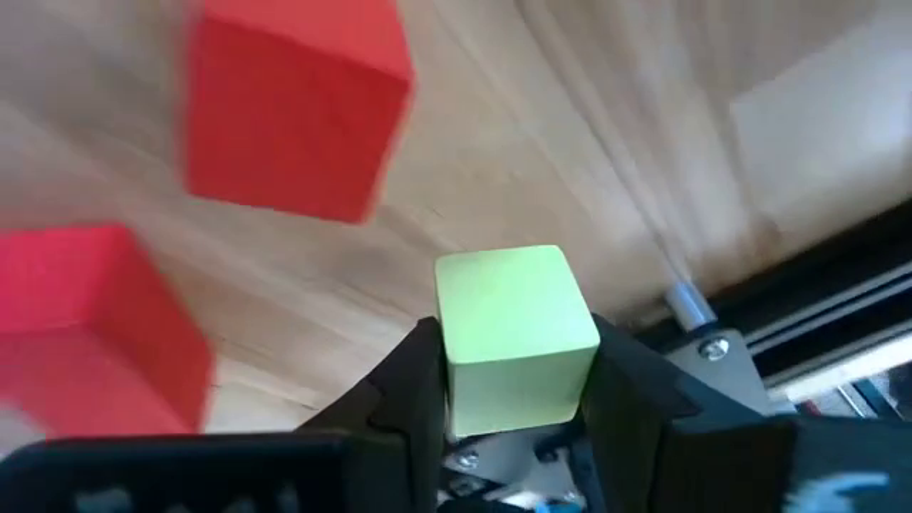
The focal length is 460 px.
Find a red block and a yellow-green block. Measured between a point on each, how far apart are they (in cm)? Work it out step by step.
Red block: pixel (302, 79), depth ~ 6.5 cm
Yellow-green block: pixel (520, 334), depth ~ 8.5 cm
Offset in the image plane ~ 5.1 cm
Depth offset = 8.5 - 6.5 = 2.0 cm
Straight-line distance = sqrt(offset in the image plane**2 + depth offset**2) = sqrt(5.1**2 + 2.0**2) = 5.5 cm
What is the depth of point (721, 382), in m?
0.17
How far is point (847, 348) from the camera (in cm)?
19.5
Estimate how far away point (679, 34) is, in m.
0.10
